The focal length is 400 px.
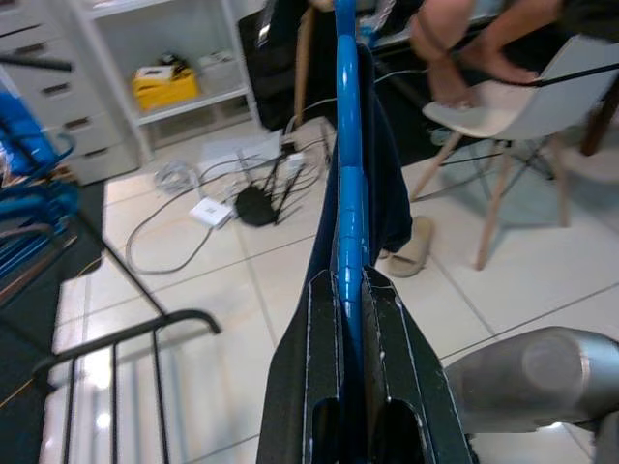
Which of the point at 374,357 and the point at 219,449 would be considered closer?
the point at 374,357

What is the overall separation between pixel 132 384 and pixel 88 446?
16.4 cm

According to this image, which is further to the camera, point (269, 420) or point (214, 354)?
point (214, 354)

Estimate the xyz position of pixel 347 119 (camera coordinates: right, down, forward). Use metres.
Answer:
(0.011, -0.038, 0.134)

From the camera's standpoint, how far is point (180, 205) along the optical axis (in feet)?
4.95

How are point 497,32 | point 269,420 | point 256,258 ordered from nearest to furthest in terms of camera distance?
1. point 269,420
2. point 497,32
3. point 256,258

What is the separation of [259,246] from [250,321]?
275 mm

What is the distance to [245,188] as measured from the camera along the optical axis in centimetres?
147.9

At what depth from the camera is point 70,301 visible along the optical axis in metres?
1.26

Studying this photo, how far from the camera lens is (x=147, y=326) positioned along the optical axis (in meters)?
1.01

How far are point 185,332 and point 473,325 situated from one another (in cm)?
80.8

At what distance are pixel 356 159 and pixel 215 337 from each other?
3.579 ft

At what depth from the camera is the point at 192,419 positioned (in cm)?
98.1

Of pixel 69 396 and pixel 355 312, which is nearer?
pixel 355 312

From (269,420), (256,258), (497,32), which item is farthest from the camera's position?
(256,258)

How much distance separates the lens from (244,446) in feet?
3.07

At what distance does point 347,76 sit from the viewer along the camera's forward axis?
13.5 cm

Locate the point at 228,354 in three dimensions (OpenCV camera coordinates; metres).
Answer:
(-0.241, 0.346, 1.090)

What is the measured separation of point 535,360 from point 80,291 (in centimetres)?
134.7

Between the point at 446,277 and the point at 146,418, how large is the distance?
2.939ft

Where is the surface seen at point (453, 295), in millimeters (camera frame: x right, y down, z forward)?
(390, 184, 1108)

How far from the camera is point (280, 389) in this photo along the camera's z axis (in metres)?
0.07

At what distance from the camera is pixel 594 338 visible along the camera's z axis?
0.34 meters
